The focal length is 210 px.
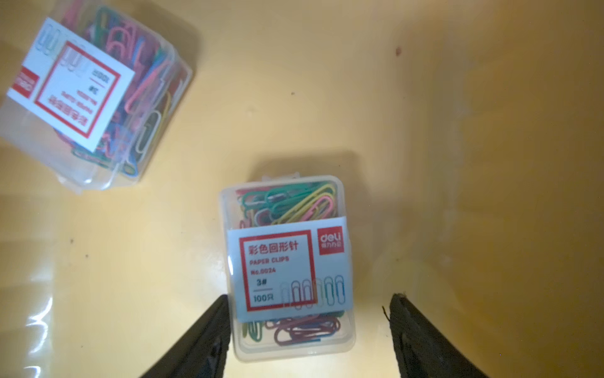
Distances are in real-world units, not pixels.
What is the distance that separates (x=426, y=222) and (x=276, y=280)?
8.3 centimetres

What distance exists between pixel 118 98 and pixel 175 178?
40 mm

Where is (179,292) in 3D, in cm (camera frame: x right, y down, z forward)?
(-6.9, 5.3, 11.4)

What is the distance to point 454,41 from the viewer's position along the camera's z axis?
0.110 meters

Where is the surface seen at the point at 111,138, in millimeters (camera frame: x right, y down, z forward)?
(-83, -19, 90)

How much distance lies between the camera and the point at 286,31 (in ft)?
0.365

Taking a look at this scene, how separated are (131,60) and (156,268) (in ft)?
0.306

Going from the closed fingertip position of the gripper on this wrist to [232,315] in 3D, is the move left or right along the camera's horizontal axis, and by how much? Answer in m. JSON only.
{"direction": "left", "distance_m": 0.031}

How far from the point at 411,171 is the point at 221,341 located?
0.117 m

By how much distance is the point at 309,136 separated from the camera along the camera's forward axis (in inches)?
4.46

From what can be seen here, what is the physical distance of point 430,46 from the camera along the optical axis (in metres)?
0.111

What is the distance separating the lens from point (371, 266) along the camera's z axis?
0.378 ft

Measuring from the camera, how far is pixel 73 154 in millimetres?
89

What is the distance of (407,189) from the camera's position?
11.4 centimetres

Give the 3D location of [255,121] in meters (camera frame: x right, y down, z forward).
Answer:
(-0.027, -0.033, 0.112)

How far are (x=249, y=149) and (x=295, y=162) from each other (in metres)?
0.025

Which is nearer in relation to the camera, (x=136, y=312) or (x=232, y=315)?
(x=232, y=315)

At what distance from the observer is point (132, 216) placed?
0.113 metres

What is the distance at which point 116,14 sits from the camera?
0.287 feet

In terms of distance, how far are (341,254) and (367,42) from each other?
0.101 metres

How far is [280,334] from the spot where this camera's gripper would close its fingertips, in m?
0.016

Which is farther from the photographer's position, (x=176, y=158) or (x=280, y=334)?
(x=176, y=158)

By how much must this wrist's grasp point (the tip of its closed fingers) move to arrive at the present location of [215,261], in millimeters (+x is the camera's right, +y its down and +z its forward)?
(-50, -13, 19)

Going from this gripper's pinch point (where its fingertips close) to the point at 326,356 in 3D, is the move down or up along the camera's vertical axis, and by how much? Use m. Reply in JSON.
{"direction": "down", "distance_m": 0.034}
